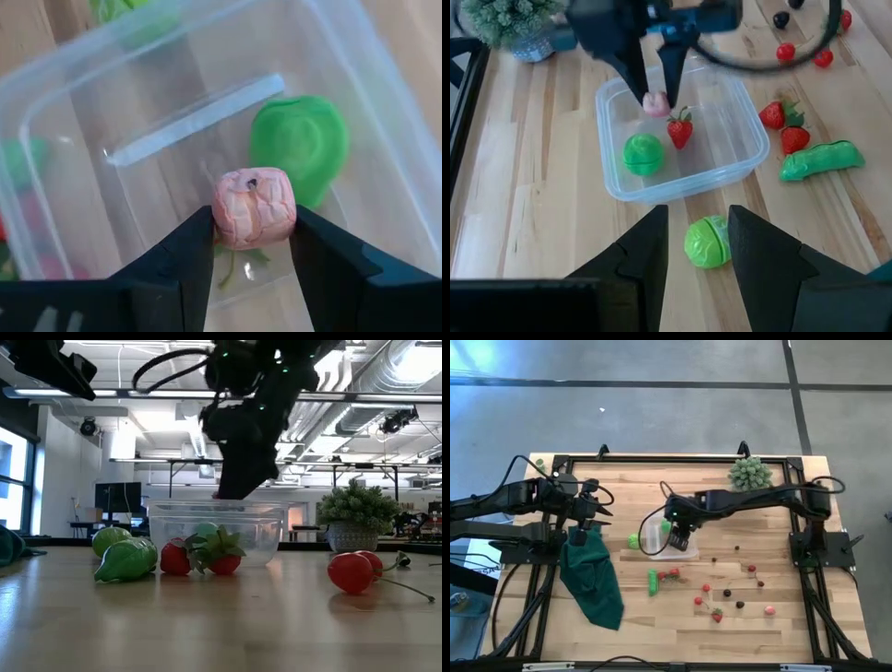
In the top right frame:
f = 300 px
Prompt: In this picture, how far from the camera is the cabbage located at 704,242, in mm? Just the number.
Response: 290

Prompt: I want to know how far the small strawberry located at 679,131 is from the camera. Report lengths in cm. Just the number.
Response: 36.4

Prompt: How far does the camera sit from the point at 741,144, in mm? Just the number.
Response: 373

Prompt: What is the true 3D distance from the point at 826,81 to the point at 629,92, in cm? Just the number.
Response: 27.2

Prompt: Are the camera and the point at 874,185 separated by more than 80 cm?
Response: No

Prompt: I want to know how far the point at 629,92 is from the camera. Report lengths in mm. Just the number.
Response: 404

